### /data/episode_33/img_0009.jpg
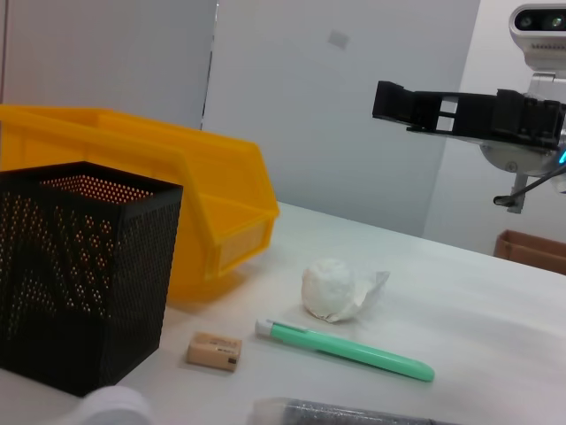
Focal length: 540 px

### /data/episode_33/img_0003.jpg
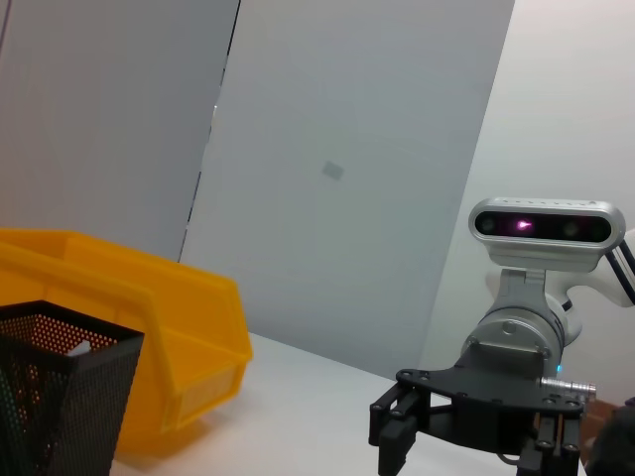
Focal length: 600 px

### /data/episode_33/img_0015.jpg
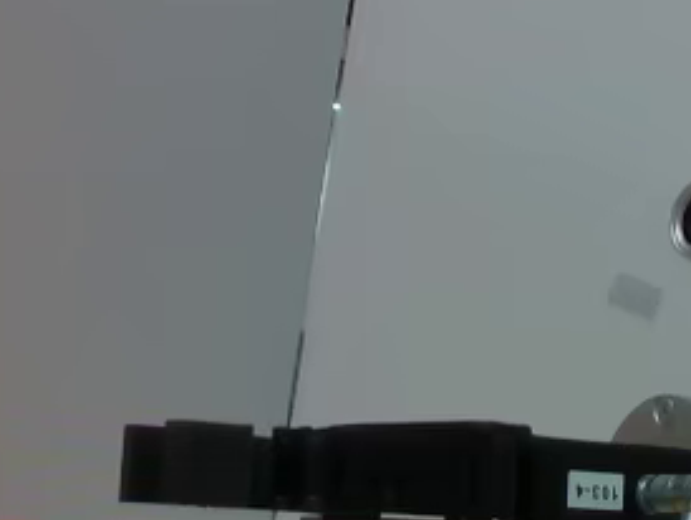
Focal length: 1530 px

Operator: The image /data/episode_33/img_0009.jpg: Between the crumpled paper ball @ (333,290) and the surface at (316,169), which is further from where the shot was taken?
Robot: surface at (316,169)
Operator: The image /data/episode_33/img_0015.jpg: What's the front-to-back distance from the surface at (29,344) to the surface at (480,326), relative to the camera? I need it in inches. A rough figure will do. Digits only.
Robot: 8
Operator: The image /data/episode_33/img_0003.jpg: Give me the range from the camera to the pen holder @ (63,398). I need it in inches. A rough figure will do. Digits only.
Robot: 11
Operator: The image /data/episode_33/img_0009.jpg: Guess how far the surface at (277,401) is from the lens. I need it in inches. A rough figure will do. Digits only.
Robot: 12
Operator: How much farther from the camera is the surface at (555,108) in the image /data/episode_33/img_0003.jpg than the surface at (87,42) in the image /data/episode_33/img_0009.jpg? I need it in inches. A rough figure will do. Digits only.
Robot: 72
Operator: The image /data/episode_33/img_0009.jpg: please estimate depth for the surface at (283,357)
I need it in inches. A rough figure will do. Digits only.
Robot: 14
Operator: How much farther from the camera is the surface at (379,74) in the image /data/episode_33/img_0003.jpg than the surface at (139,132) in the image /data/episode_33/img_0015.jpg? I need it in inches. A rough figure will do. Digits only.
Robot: 5
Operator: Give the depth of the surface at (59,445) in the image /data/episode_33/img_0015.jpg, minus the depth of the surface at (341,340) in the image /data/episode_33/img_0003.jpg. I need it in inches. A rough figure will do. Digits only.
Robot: -7
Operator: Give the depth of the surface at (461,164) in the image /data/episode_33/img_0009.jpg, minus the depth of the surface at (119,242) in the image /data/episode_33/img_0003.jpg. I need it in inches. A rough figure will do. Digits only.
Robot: 73
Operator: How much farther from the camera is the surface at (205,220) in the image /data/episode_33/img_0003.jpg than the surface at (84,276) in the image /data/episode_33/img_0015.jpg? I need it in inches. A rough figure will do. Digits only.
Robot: 8
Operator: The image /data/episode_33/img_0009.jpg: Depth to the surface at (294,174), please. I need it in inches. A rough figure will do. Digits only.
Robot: 35
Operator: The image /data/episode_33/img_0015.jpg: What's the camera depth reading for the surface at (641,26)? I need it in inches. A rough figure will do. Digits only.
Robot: 36
